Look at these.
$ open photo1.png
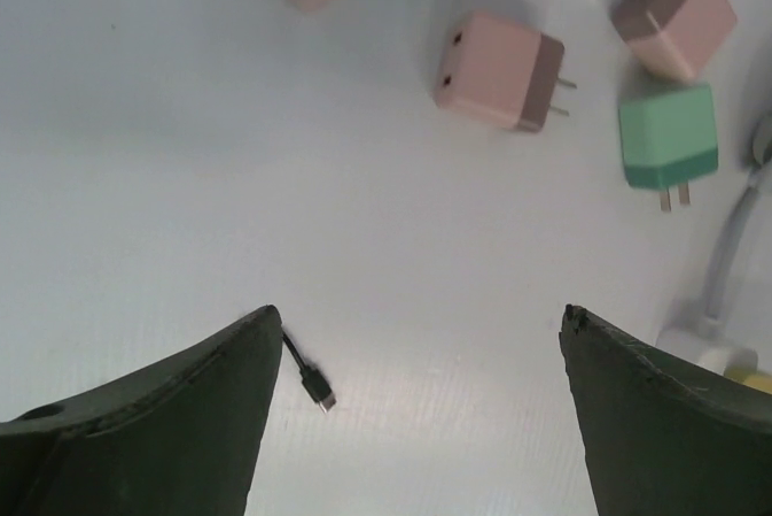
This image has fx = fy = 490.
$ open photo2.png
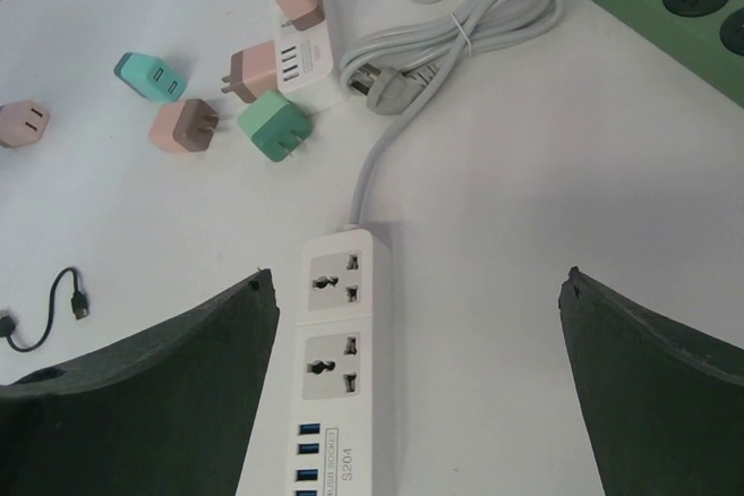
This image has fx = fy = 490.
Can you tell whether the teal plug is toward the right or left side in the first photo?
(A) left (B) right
B
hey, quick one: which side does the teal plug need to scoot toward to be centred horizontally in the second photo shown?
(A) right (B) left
A
